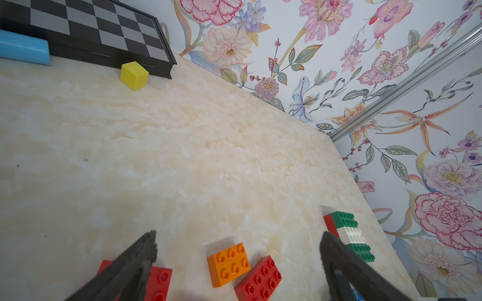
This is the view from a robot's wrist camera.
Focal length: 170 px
Query: What is the full left/right, up/down, forward/back move of the jaws toward the red studded plastic brick at <256, 287>? Answer in metres.
Result: 0.023m right, 0.156m down and 0.052m forward, relative to the hand.
Query: How close are the fingertips to the orange brick at <228, 264>, distance-wise? Answer in metres.
Result: Around 0.142m, I'd say.
